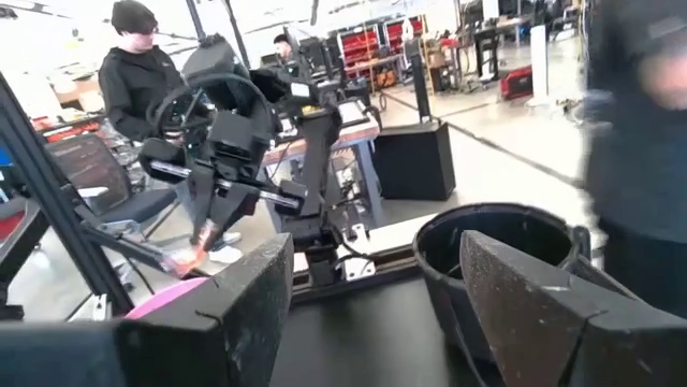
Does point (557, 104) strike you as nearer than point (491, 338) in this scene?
No

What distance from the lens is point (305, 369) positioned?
0.464 metres

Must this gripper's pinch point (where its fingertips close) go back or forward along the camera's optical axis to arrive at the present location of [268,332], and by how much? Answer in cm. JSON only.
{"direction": "back", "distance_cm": 2.8}

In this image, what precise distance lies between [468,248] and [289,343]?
0.482 metres

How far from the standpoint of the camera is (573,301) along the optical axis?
0.206 ft

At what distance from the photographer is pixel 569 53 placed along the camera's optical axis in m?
4.947

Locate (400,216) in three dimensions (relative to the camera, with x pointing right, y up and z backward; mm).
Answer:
(429, -189, -2524)

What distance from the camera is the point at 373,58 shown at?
15.437ft

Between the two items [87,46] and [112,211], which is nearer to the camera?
[112,211]

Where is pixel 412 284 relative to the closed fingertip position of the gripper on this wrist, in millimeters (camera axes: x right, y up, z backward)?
(106, -136, -463)

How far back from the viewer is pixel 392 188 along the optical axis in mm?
2750

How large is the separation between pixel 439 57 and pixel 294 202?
5.192 metres

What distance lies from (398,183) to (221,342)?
8.830 feet

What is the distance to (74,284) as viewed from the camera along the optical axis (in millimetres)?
2759

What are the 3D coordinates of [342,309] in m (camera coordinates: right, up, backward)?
(0.002, -0.190, -0.558)

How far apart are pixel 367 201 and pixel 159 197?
1616 mm

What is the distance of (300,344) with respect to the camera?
50.9 centimetres

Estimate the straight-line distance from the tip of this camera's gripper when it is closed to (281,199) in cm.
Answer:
31.7

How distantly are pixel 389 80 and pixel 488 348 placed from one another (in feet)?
15.817

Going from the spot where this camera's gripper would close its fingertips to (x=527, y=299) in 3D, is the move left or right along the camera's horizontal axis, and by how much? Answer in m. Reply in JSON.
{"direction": "right", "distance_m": 0.029}

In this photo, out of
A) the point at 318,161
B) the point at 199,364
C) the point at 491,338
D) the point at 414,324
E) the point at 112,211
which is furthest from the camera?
the point at 112,211

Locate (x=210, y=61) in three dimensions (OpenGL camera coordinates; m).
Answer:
(-0.146, 0.144, -0.387)

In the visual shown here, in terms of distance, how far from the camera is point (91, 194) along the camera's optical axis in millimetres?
2450

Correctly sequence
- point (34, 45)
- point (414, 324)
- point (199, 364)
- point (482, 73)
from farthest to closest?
1. point (482, 73)
2. point (34, 45)
3. point (414, 324)
4. point (199, 364)

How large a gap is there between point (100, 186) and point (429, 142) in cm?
243.0

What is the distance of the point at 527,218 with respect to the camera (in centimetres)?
44.3

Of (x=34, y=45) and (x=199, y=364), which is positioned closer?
(x=199, y=364)
